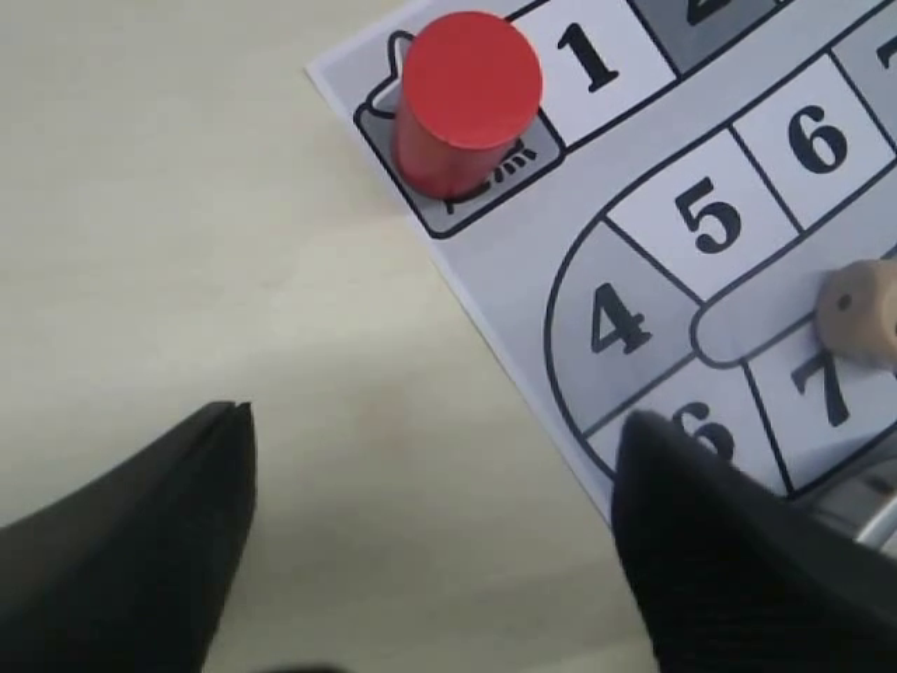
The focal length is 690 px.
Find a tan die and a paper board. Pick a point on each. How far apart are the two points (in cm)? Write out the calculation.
Tan die: at (859, 309), depth ≈ 20.7 cm
Paper board: at (729, 212), depth ≈ 22.8 cm
Offset across the image ≈ 4.4 cm
Depth offset = 22.8 − 20.7 = 2.1 cm
Straight-line distance = √(offset across the image² + depth offset²) = √(4.4² + 2.1²) = 4.9 cm
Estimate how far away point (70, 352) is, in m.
0.197
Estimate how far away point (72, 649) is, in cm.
6.4
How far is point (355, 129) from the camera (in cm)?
21.3
